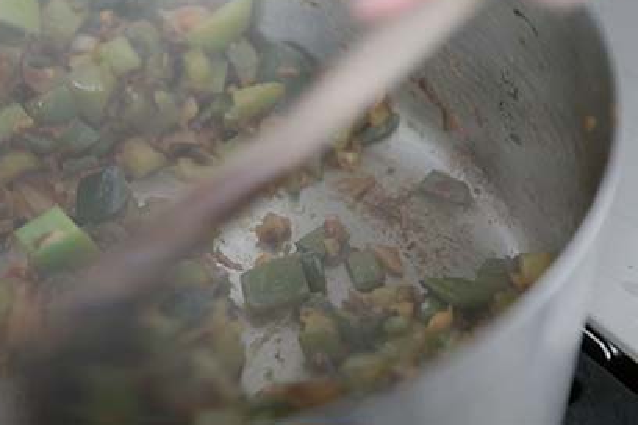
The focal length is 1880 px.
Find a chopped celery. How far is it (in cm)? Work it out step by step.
Position in the image: (55, 242)
Edge pixels: (16, 230), (94, 255)
Size in pixels = √((94 − 16)² + (255 − 230)²) = 82 px
Actual size ≈ 2.0 cm
Depth = focal length × actual size / size in pixels = 1880 × 2.0 / 82 = 45.9 cm
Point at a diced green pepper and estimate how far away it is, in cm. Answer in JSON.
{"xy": [3, 7], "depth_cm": 49.4}
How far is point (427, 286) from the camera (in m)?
0.450
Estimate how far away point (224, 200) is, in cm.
37.3
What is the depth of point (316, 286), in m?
0.459
